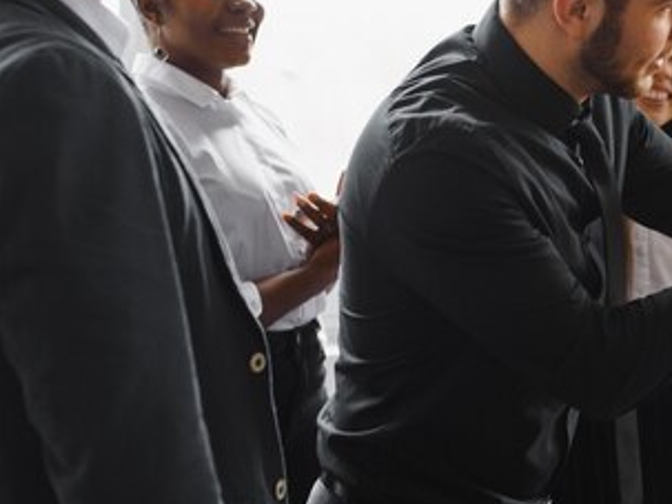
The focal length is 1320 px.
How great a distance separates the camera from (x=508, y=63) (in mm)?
1227

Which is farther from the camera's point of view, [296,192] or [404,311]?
[296,192]

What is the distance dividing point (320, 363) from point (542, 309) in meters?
0.80

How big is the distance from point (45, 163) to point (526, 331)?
1.55ft

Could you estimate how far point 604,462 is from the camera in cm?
174

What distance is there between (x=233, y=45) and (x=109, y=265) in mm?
1138

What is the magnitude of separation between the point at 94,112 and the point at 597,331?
491 mm

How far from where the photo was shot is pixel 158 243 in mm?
815

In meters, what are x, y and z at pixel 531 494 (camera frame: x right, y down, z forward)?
(0.19, 0.23, 1.26)

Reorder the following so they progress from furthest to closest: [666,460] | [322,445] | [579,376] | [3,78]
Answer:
[666,460]
[322,445]
[579,376]
[3,78]

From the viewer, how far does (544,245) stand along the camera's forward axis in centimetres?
111

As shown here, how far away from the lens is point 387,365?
124 centimetres

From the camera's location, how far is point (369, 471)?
4.15 feet

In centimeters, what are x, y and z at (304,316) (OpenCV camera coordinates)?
(-4, 9, 183)

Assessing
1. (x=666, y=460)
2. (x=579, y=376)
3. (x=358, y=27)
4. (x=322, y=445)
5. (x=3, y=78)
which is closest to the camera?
(x=3, y=78)

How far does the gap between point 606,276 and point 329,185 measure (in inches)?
49.8

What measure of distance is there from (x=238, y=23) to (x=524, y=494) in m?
0.89

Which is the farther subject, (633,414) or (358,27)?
(358,27)

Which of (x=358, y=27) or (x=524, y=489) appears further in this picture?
(x=358, y=27)

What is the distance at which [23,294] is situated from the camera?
2.58 feet

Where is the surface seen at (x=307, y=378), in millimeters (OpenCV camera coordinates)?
(-39, 173, 1827)

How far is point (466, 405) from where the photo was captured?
1.21 m

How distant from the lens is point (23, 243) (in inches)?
30.8
